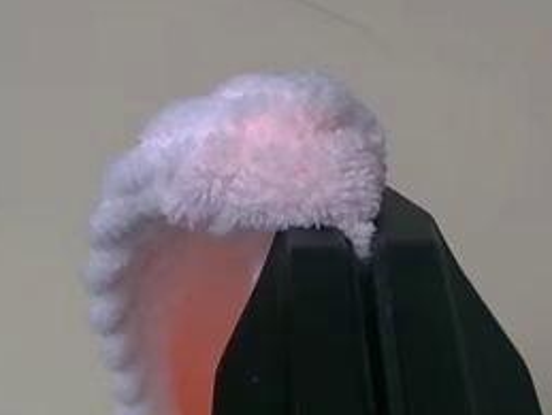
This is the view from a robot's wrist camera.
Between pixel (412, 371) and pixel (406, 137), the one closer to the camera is pixel (412, 371).
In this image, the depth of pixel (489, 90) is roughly 41.3 centimeters.
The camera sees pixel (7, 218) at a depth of 41.1 centimeters.
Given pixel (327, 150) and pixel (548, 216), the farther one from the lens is pixel (548, 216).
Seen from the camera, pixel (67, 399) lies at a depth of 35.3 centimeters.
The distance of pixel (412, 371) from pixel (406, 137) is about 32.1 centimeters.
